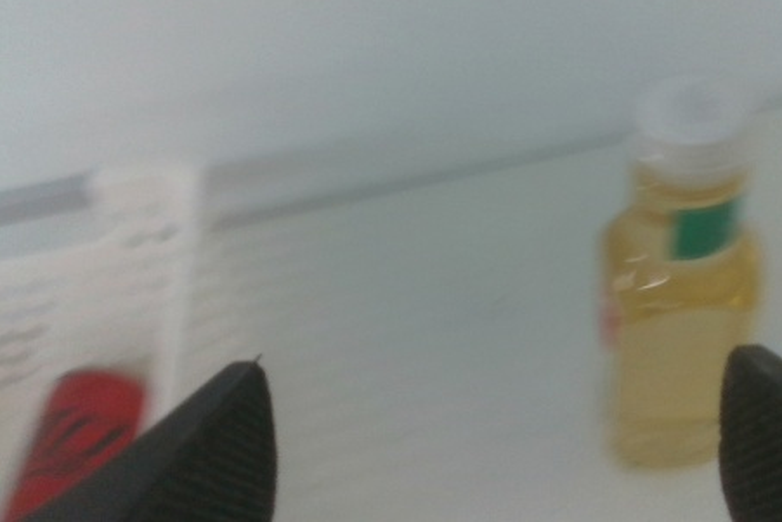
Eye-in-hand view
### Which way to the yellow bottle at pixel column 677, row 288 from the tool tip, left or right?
Right

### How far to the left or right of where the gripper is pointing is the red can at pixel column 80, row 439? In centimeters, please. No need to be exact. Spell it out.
Twenty centimetres left

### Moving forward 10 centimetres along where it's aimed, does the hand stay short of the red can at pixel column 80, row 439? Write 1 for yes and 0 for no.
1

